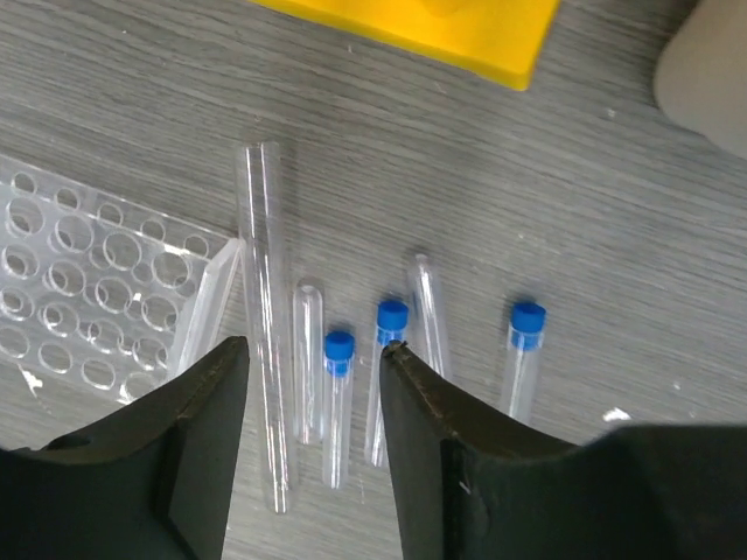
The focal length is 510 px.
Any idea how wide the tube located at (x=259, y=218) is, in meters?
0.019 metres

